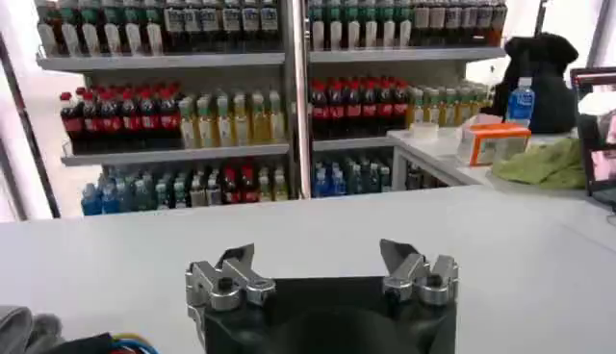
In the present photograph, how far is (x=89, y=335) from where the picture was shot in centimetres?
32.3

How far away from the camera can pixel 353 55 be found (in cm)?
128.2

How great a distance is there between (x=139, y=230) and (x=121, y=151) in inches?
34.99

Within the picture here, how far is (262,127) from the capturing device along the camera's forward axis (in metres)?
1.327

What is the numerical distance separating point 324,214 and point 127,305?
1.063 ft

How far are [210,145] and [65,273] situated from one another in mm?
935

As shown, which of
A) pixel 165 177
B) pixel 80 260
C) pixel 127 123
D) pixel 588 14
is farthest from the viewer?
pixel 588 14

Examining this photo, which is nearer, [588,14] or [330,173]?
[330,173]

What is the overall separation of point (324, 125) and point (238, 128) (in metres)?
0.366

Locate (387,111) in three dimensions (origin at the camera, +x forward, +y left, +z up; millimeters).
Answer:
(1376, -327, 310)

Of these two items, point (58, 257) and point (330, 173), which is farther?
point (330, 173)

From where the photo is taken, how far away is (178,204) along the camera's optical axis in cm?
136.6

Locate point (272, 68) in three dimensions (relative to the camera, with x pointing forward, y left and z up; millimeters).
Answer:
(1596, 196, 572)

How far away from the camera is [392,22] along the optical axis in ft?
4.223

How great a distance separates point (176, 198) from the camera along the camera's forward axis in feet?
4.492

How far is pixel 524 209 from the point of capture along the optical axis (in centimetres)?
57.4

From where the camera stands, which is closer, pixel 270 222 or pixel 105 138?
pixel 270 222

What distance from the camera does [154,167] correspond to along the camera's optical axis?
4.903ft

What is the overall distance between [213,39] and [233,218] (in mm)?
945

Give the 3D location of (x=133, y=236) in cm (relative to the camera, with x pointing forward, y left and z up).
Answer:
(51.3, 28.9, -8.6)

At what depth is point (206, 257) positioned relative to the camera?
1.482ft

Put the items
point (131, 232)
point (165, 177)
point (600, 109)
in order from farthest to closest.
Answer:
point (165, 177)
point (600, 109)
point (131, 232)

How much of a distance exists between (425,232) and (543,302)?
0.179m
